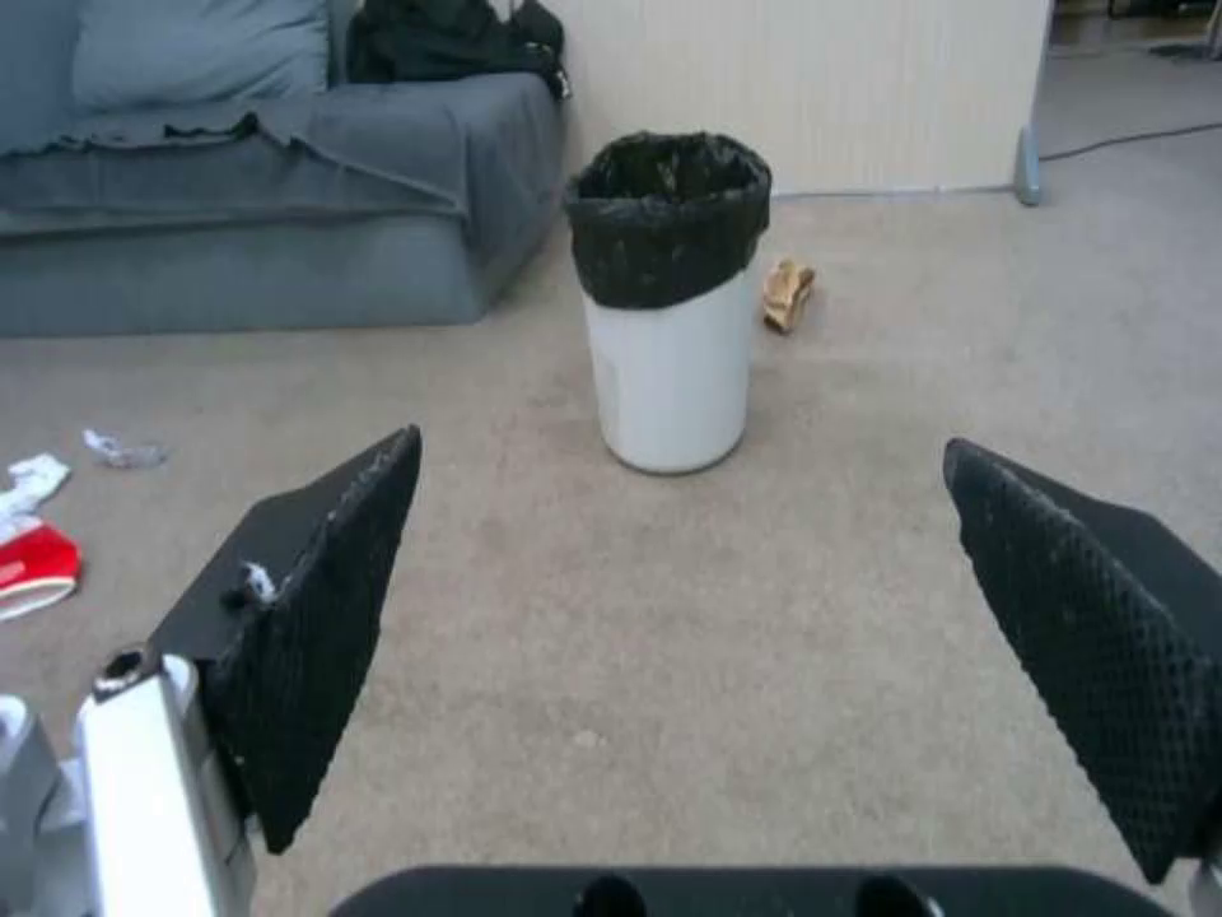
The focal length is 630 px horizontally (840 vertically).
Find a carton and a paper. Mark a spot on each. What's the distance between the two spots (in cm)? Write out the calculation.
Carton: at (36, 567), depth ≈ 73.5 cm
Paper: at (788, 293), depth ≈ 107.3 cm
Difference in the image plane ≈ 103.1 cm
Depth difference = 107.3 − 73.5 = 33.8 cm
Total distance = √(difference in the image plane² + depth difference²) = √(103.1² + 33.8²) = 108.5 cm
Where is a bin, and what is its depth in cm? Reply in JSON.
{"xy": [670, 297], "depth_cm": 69.5}
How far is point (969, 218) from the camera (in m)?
1.413
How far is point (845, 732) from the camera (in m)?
0.507
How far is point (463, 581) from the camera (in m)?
0.682
